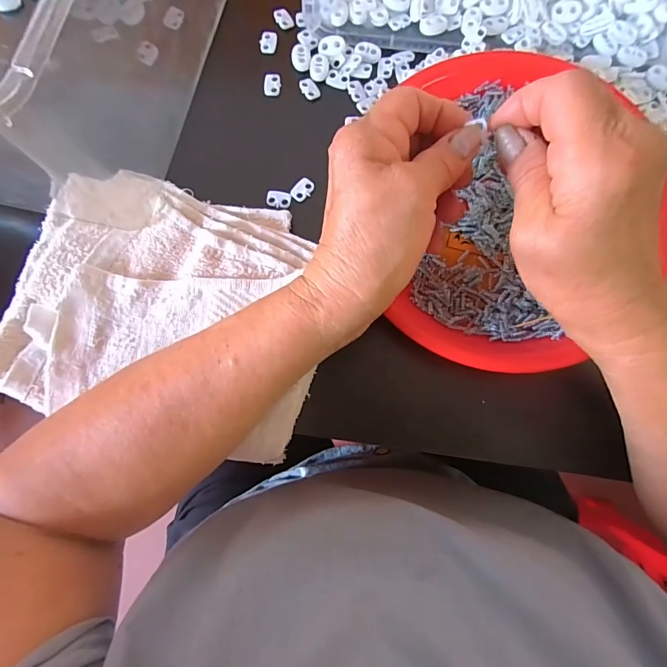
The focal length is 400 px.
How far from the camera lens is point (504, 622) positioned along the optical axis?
0.623 ft

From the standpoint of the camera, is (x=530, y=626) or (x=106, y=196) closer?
(x=530, y=626)

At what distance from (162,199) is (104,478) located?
0.20 meters

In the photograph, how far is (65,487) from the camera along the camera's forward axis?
0.672 feet

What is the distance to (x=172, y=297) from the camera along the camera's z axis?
27.3 cm

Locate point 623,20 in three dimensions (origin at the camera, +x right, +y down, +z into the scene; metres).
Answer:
(0.229, -0.247, 0.311)

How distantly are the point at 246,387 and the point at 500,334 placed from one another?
17.7 centimetres

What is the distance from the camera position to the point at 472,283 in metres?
0.28

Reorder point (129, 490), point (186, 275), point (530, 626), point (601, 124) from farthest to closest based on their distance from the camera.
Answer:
point (186, 275) → point (129, 490) → point (530, 626) → point (601, 124)

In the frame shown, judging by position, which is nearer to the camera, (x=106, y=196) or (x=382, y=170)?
(x=382, y=170)

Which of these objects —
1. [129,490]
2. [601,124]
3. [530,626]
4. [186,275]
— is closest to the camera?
[601,124]

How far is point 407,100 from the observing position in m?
0.20

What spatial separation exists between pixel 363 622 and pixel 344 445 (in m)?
0.28

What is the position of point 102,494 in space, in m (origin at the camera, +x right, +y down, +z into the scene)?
(-0.123, 0.086, 0.211)

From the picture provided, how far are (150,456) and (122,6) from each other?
354mm

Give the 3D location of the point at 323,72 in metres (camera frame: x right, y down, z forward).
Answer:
(-0.008, -0.213, 0.322)

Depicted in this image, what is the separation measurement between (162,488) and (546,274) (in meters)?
0.23

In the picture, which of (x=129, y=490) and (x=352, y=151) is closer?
(x=352, y=151)

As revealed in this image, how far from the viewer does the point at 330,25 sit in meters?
0.32

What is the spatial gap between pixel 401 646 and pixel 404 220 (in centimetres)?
19.5

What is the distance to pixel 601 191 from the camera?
158 millimetres

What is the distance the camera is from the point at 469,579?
20.9 centimetres

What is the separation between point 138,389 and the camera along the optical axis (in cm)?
21.0
